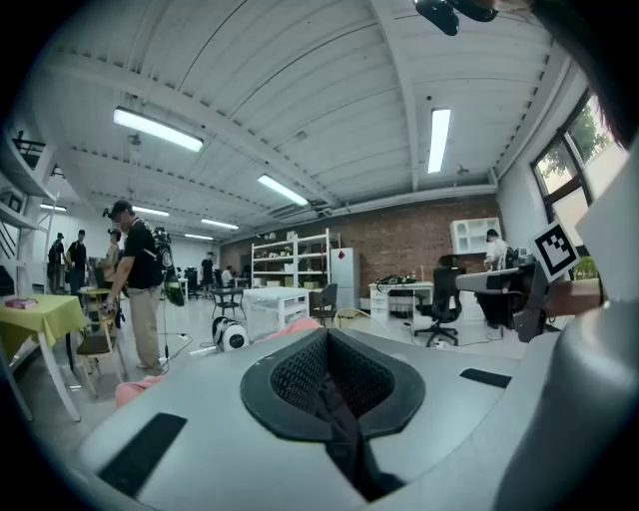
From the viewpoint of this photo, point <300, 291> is 2.04 m away.
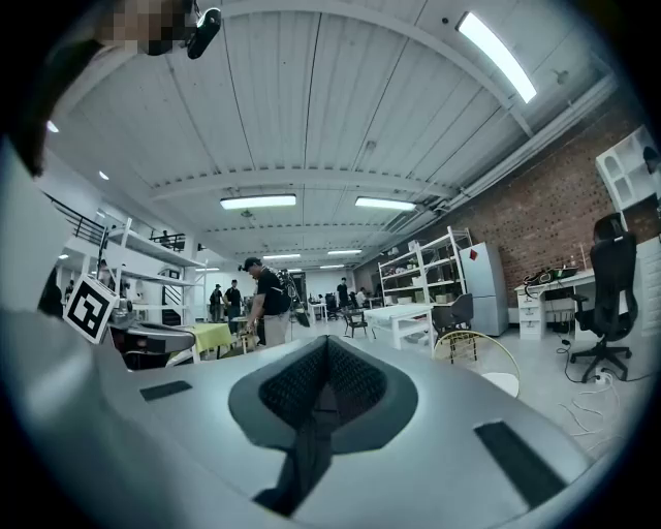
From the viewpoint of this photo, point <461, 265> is 2.32 m away.
